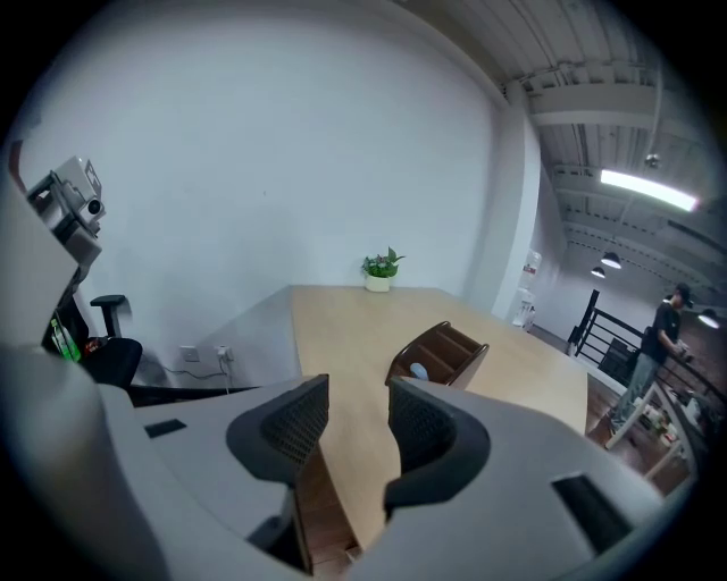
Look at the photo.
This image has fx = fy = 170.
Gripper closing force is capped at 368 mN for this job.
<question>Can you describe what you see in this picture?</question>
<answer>A wide-angle view past two dark gripper fingers shows a light wooden table with a brown compartmented container and a potted plant on it, with a white wall behind and a person standing off to the right.</answer>
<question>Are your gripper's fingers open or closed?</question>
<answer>Open</answer>
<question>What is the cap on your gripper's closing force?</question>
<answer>368 mN</answer>
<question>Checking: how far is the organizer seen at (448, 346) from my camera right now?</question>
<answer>28.2 centimeters</answer>
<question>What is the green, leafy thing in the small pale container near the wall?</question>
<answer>It is a potted plant.</answer>
